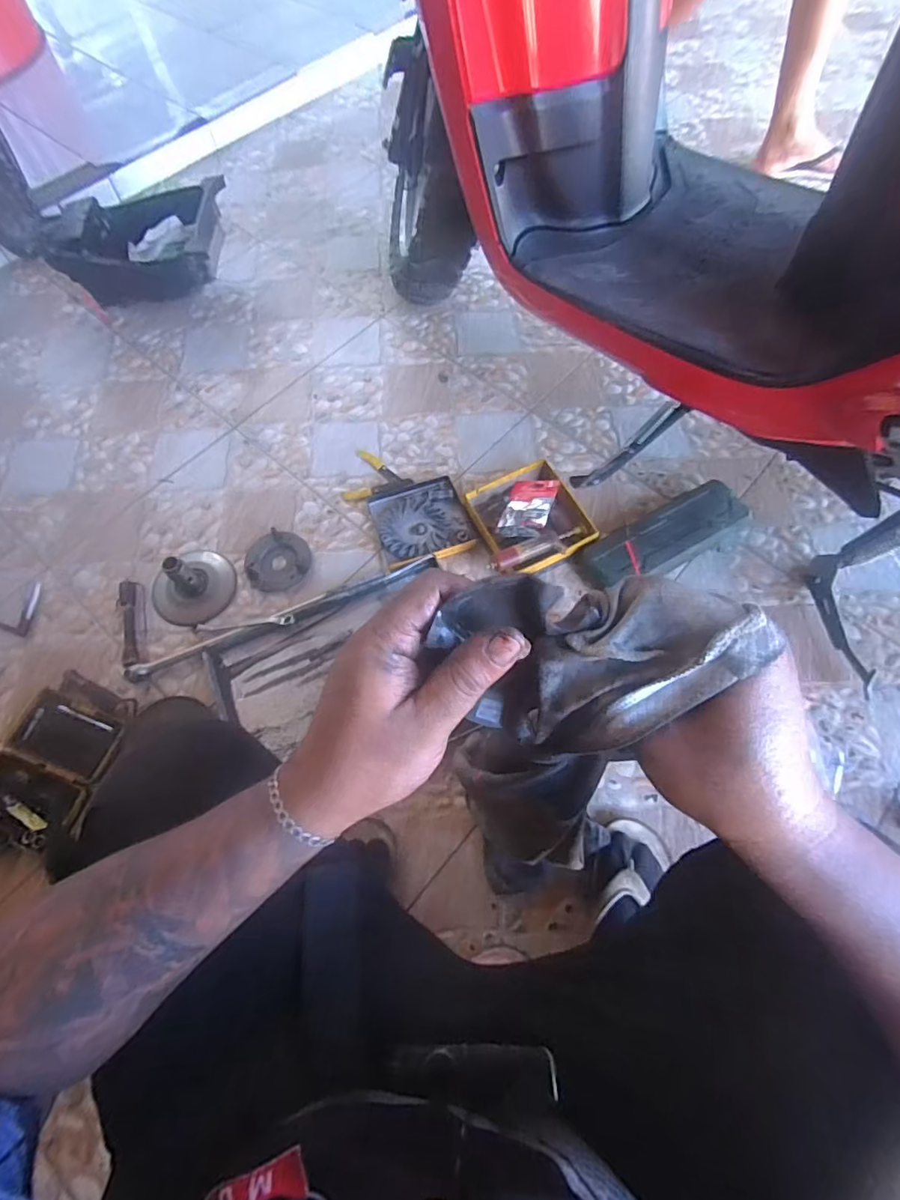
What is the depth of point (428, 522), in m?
0.927
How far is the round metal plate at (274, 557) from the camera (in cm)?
91.3
